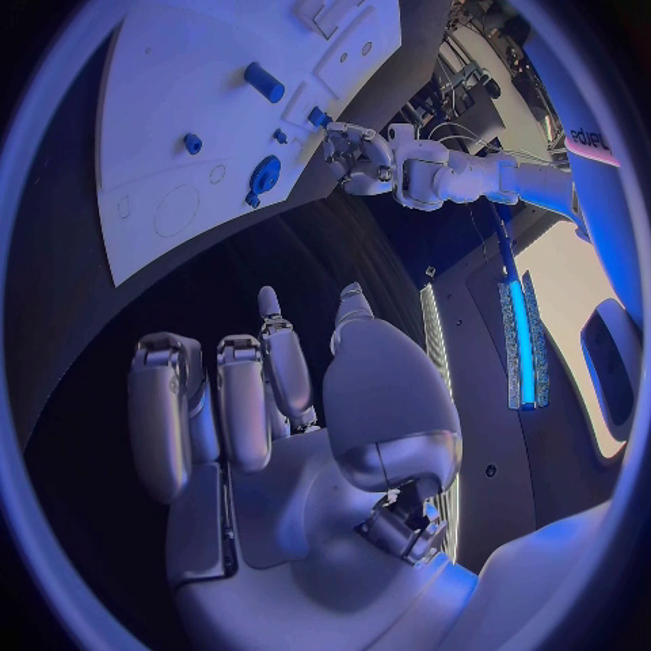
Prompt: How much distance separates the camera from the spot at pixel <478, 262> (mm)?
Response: 1934

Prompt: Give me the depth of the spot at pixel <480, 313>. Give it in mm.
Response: 1483

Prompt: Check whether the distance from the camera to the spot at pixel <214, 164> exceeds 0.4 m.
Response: No.

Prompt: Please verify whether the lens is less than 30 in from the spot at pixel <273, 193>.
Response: Yes.

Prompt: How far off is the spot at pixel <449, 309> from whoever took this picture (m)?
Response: 1.947

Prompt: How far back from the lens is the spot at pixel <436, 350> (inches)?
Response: 69.1

